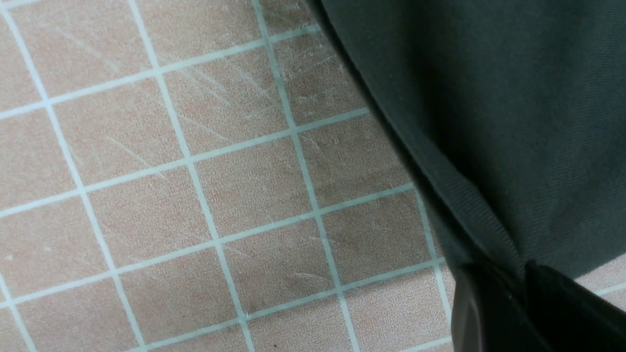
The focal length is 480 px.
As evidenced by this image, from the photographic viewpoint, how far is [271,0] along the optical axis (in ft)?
0.677

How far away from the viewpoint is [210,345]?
0.768 ft

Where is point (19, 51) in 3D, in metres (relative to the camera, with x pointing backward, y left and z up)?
(-0.204, 0.122, 0.052)

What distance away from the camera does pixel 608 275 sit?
240mm

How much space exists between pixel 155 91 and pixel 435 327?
0.573 ft

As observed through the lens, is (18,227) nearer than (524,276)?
No

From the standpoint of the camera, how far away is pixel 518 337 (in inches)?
3.35

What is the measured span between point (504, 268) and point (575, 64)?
143 mm

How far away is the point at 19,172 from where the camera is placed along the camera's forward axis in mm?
213

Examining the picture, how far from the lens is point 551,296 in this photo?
0.097 metres

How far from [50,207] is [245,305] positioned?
3.88 inches

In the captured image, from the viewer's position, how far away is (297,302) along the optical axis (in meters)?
0.233

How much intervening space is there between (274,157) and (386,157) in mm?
52

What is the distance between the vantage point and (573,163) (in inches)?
8.29

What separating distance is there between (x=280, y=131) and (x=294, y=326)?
0.096 metres

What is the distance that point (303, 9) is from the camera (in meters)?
0.208

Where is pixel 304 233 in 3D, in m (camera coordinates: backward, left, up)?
(-0.227, 0.004, -0.027)

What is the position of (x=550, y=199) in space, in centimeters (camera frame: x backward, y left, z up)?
(-20.8, -10.4, -1.0)

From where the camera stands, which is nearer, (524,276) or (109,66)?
(524,276)

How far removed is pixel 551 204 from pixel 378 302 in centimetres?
9.1
